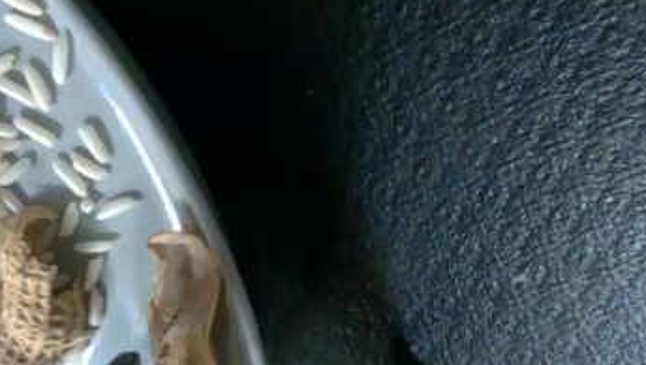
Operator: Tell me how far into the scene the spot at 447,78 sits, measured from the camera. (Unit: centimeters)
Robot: Around 8.0 centimeters.
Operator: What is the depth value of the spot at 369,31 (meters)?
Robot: It's roughly 0.078 meters from the lens.
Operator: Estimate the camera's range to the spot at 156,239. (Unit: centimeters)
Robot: It's 8.1 centimeters away.
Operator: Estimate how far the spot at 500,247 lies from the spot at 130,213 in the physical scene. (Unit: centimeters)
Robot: Close to 5.2 centimeters.
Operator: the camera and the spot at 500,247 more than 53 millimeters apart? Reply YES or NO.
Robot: YES
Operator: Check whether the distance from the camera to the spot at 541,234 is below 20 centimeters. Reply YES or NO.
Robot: YES
